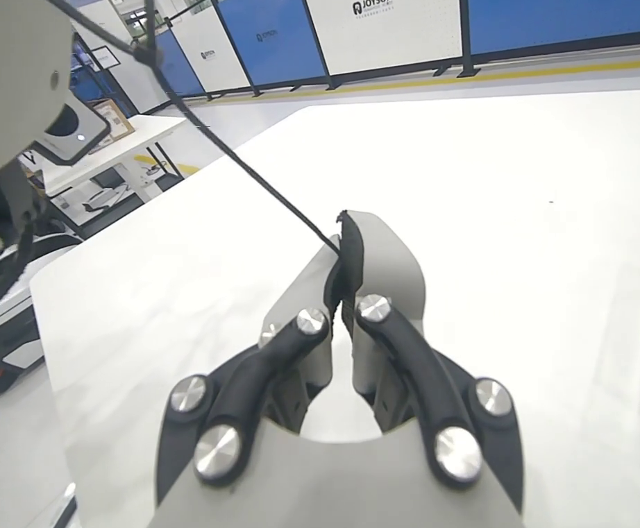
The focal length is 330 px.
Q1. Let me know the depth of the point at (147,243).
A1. Approximately 44.1 centimetres

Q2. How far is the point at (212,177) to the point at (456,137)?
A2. Approximately 39.2 centimetres

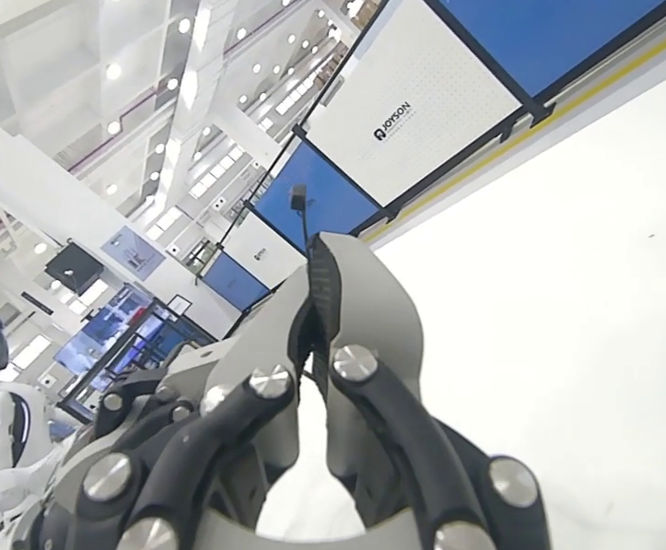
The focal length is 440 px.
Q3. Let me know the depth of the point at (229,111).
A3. Approximately 642.3 centimetres

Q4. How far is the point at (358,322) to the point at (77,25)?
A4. Approximately 663.5 centimetres

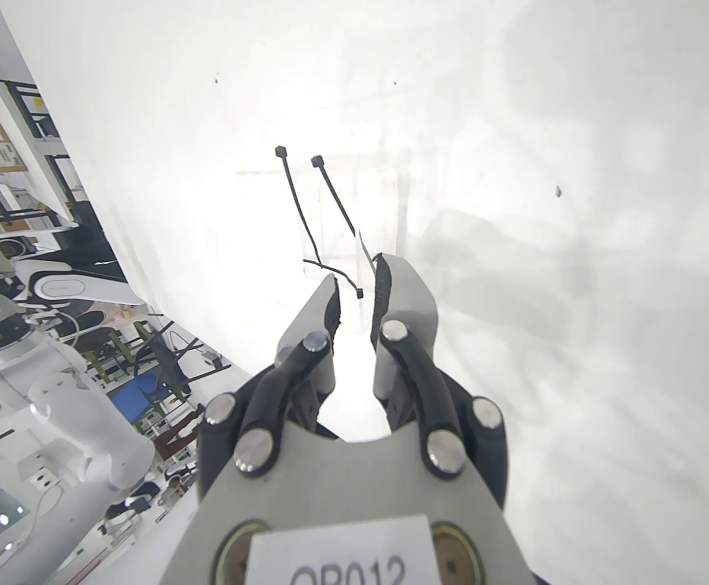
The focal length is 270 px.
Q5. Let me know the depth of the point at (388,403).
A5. Approximately 8.7 centimetres

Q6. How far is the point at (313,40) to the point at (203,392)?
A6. Approximately 470.9 centimetres

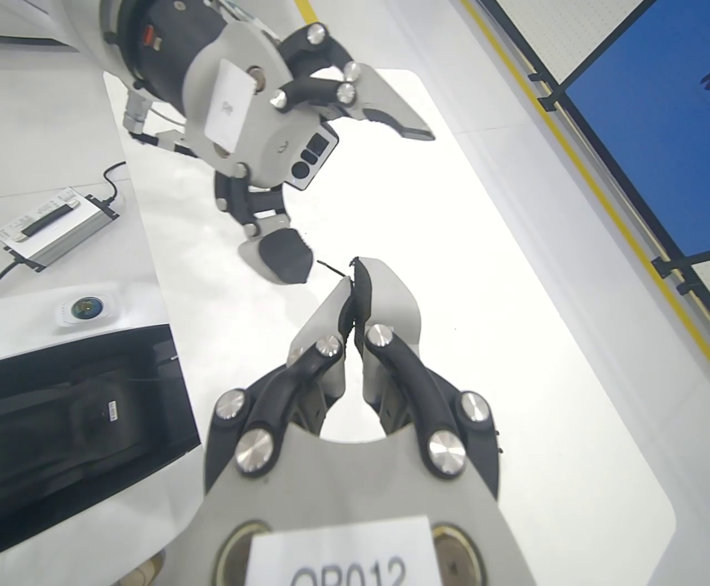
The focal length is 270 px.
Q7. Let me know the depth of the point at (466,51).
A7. Approximately 179.8 centimetres

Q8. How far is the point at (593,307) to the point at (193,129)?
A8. Approximately 184.7 centimetres

